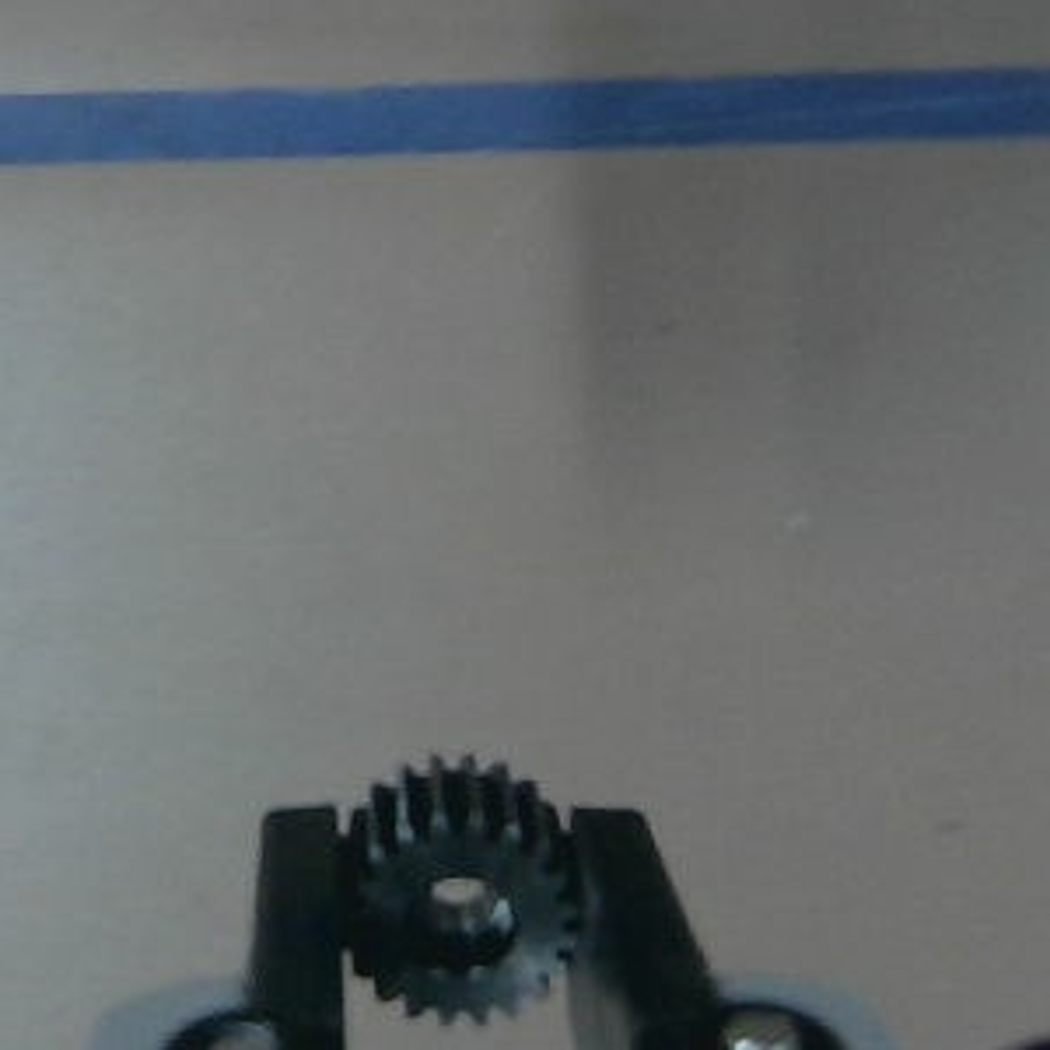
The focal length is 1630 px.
- Depth reading at the small gear?
a: 9 in b: 6 in
- b
